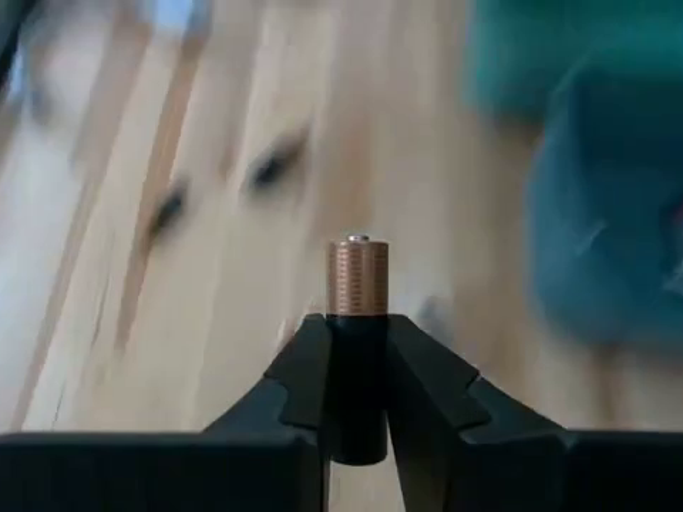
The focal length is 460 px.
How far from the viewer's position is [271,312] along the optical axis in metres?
0.257

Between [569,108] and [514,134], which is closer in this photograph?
[569,108]

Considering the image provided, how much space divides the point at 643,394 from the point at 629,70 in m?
0.168

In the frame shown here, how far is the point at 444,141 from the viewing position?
31.2 cm

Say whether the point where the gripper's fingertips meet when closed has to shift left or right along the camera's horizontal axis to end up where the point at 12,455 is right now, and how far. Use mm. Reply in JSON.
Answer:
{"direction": "left", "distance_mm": 30}

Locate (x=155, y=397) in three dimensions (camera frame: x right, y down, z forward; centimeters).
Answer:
(-9.7, 7.4, 23.5)

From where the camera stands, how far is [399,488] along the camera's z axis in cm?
22.0

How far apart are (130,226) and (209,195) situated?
0.052 metres

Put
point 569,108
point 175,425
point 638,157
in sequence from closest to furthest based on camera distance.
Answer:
1. point 175,425
2. point 569,108
3. point 638,157

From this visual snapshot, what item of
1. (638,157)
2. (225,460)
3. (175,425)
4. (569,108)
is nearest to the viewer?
(225,460)

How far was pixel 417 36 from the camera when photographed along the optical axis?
0.357 metres

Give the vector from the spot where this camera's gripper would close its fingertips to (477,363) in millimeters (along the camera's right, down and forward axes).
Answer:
(67, 37, 138)

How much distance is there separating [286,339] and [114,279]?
4.28 inches

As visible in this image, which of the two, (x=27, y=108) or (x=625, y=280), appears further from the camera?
(x=27, y=108)

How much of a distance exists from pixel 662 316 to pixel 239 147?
0.271m

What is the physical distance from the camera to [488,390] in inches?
2.77

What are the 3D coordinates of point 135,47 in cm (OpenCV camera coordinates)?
(-15.9, -16.1, 34.7)

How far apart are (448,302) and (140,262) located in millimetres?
182

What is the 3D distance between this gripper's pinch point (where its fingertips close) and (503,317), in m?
0.172

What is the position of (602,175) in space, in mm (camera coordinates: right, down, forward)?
(165, -51, 298)

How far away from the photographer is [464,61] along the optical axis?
0.345 metres

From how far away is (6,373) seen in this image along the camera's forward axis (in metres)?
0.238

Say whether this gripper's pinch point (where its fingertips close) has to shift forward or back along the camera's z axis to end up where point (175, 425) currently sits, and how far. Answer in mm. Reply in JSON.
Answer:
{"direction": "forward", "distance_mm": 120}

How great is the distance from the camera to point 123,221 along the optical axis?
281 mm

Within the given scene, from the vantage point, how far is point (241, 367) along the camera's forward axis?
24.3 centimetres

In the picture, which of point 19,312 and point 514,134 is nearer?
point 19,312

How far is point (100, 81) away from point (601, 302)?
1.192 feet
